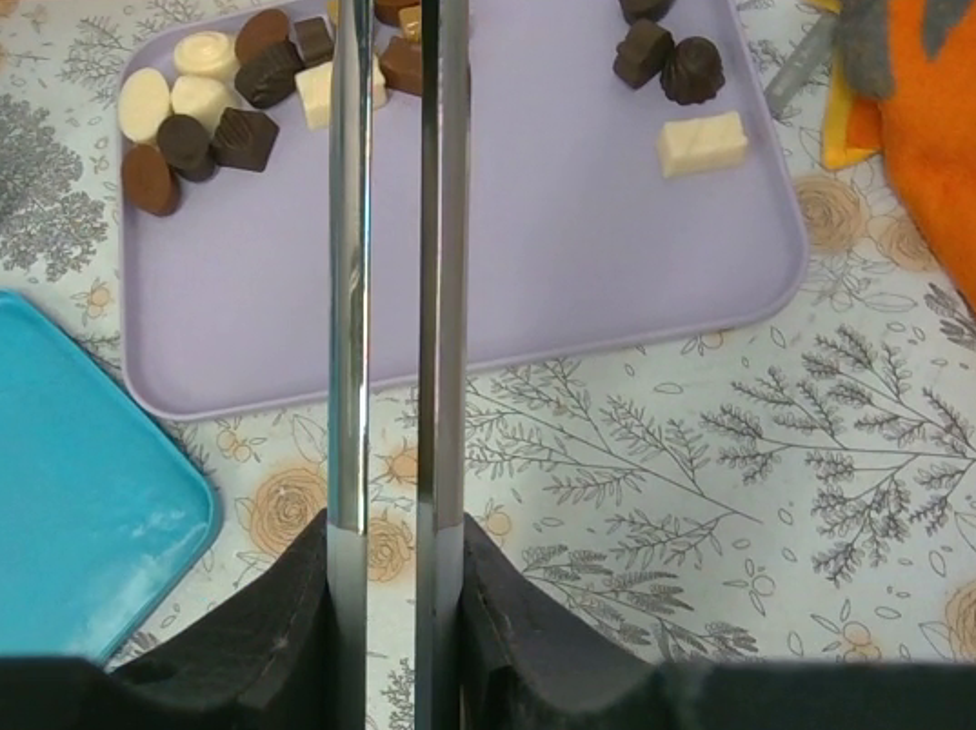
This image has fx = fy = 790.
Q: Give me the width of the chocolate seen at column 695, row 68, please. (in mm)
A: It measures about 26mm.
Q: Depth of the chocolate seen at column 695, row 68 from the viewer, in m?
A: Maybe 0.351m.
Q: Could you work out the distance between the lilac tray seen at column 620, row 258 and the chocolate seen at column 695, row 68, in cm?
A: They're about 9.4cm apart.
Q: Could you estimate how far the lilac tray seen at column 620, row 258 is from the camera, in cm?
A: It's 34.8cm away.
